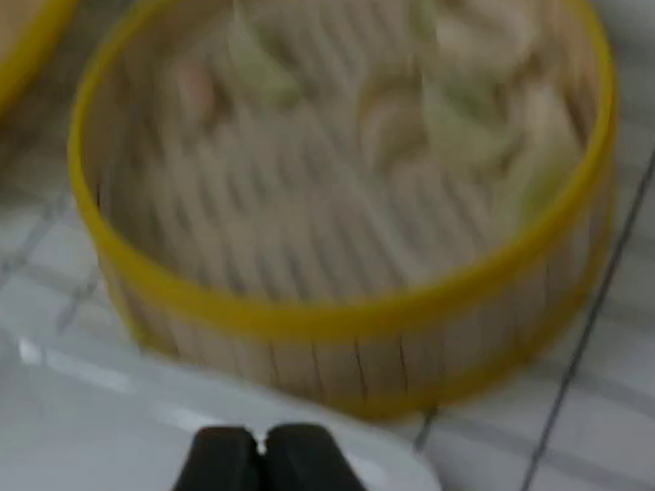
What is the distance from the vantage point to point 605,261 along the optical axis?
52.1 centimetres

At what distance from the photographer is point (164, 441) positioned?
1.620 ft

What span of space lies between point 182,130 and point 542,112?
0.17 meters

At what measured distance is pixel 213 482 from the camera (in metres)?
0.10

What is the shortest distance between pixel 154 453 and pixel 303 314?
0.11m

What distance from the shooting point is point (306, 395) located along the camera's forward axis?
0.48 meters

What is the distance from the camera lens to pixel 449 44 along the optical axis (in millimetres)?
545

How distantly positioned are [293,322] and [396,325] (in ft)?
0.13

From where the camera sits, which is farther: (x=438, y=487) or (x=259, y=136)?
(x=259, y=136)

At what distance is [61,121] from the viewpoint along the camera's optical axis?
62.5 centimetres

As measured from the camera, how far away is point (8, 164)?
61.1cm

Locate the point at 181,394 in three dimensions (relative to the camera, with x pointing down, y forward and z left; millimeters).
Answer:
(66, 504, 65)

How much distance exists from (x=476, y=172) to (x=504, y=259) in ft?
0.32

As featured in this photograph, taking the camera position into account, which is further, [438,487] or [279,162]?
[279,162]

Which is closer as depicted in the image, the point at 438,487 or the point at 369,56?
the point at 438,487

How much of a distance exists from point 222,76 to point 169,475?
20.7 centimetres

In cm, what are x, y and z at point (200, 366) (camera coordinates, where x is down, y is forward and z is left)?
(5.3, 50.0, 5.6)

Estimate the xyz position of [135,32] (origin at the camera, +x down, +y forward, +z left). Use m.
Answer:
(-0.106, 0.562, 0.095)

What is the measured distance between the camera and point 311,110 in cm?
56.2

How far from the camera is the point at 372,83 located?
556mm

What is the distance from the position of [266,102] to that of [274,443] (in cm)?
46.7
